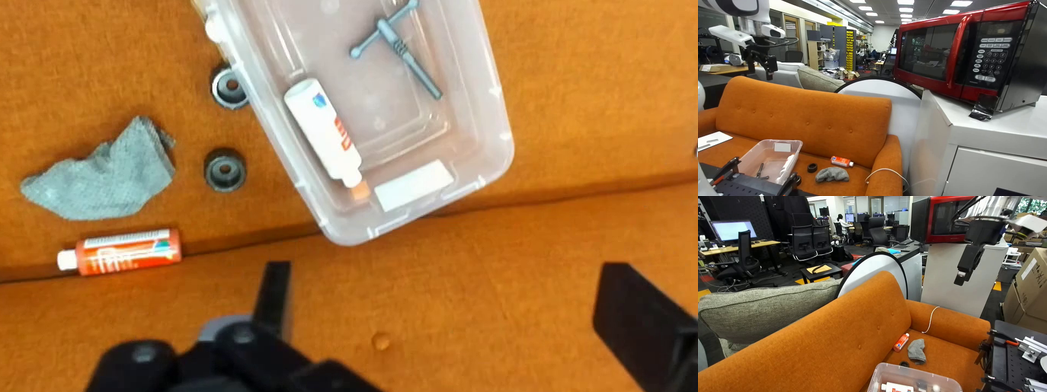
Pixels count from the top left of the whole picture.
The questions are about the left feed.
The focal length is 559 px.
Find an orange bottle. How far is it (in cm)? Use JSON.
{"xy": [131, 253], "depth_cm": 83.4}
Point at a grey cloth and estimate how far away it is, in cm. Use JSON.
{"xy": [103, 178], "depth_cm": 77.9}
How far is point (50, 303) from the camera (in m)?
0.83
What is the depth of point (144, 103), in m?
0.76
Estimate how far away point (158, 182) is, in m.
0.80
